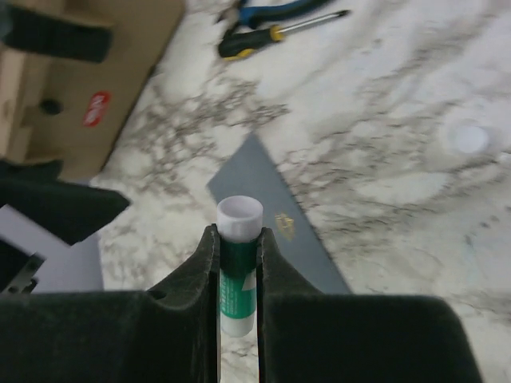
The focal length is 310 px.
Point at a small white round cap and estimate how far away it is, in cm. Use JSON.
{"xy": [468, 137], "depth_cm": 21.5}
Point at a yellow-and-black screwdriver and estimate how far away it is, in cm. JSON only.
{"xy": [275, 32], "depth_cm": 31.7}
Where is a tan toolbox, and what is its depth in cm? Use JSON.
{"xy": [80, 88], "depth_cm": 43.4}
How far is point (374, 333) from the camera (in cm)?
3.1
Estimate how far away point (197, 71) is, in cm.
42.2
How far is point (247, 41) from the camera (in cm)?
33.6
